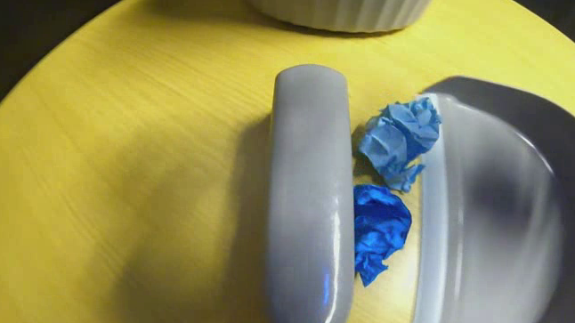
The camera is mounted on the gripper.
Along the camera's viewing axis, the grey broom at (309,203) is 93 mm out.
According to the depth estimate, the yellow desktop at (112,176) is 179 mm from the camera.
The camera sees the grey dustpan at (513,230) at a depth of 164 mm.
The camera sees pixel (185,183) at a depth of 177 mm.
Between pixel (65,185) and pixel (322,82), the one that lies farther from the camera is pixel (65,185).
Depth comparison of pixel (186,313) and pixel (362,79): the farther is pixel (362,79).
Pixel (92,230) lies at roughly 166 mm from the camera.
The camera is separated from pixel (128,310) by 146 mm.
